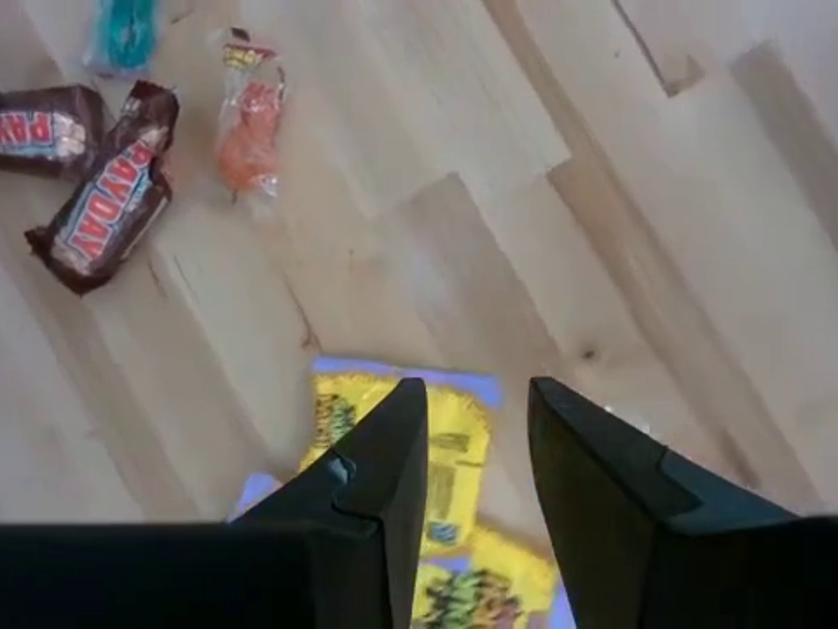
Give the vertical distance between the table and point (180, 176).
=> 0 millimeters
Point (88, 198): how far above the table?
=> 25 millimeters
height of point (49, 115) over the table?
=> 18 millimeters
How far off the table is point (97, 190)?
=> 25 millimeters
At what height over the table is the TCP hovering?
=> 128 millimeters
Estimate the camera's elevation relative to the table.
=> 237 millimeters
